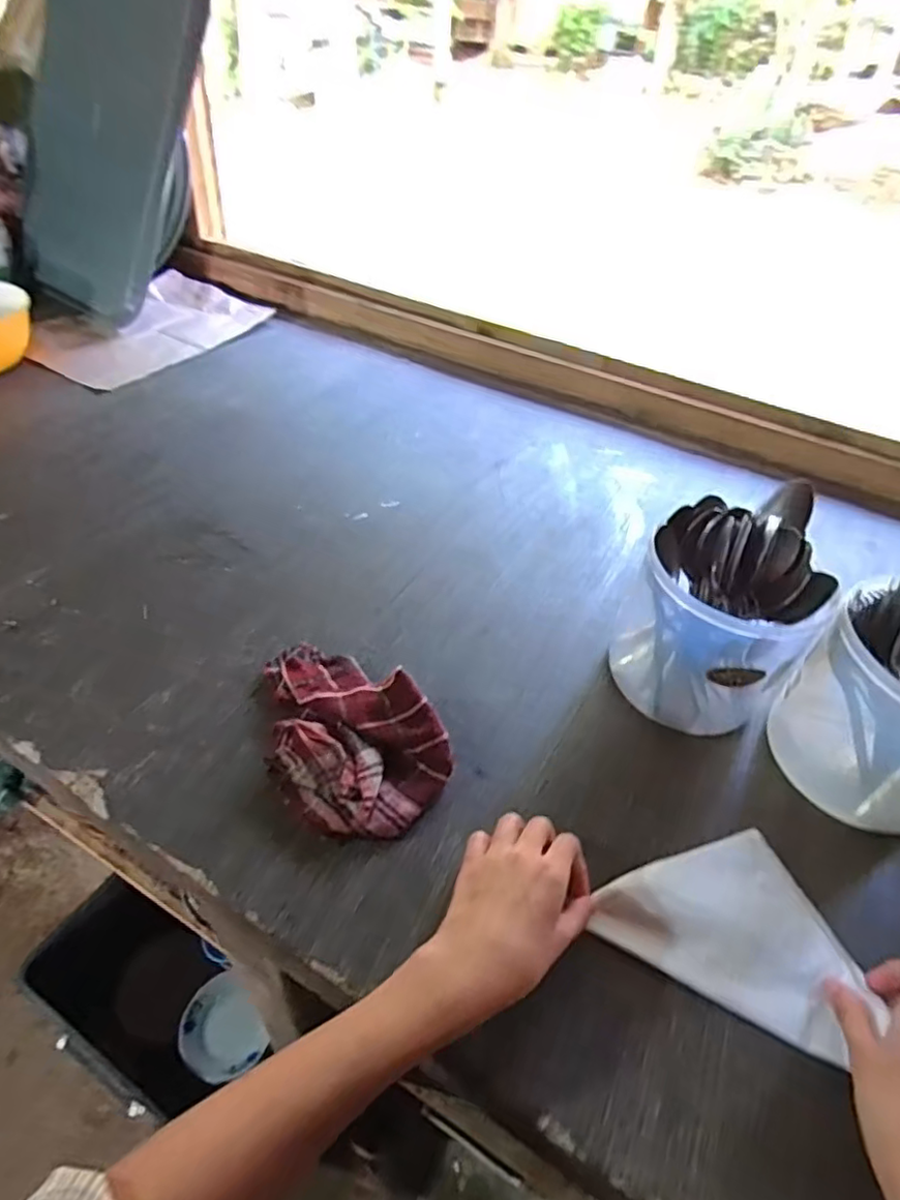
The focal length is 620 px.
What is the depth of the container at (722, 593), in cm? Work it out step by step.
Endpoints: (709, 494), (709, 737)
True size ≈ 20.1 cm
Size in pixels = 737 - 494 = 243 px
Distance from the camera = focal length * true size / size in pixels = 620 * 20.1 / 243 = 51.3 cm
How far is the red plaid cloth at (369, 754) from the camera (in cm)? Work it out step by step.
Endpoints: (345, 656), (345, 838)
True size ≈ 13.9 cm
Size in pixels = 838 - 656 = 182 px
Distance from the camera = focal length * true size / size in pixels = 620 * 13.9 / 182 = 47.4 cm
